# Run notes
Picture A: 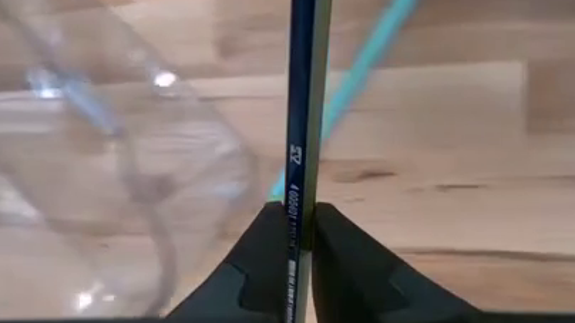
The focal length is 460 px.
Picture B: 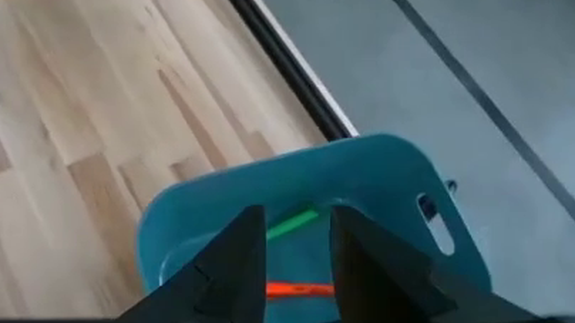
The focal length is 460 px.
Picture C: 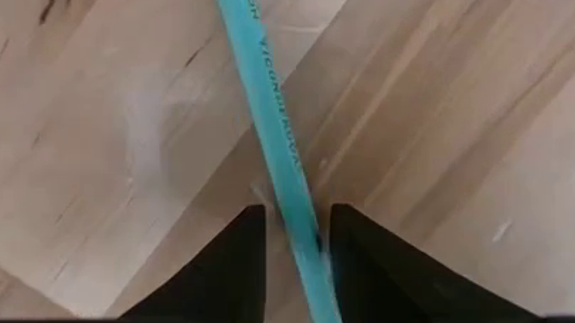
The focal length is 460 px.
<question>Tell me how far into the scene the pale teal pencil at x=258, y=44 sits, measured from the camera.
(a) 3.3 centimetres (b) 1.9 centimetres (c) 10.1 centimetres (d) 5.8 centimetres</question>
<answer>c</answer>
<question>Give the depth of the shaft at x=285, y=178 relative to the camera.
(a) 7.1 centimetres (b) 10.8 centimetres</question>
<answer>b</answer>
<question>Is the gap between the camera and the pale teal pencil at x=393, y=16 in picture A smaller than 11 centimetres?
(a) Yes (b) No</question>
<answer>b</answer>
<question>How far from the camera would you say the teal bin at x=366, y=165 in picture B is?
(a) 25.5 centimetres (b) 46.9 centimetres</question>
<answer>b</answer>
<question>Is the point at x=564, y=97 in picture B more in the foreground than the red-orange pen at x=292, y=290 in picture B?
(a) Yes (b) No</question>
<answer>b</answer>
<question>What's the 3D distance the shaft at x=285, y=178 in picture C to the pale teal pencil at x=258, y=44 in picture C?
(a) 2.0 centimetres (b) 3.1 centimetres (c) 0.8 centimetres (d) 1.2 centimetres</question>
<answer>b</answer>
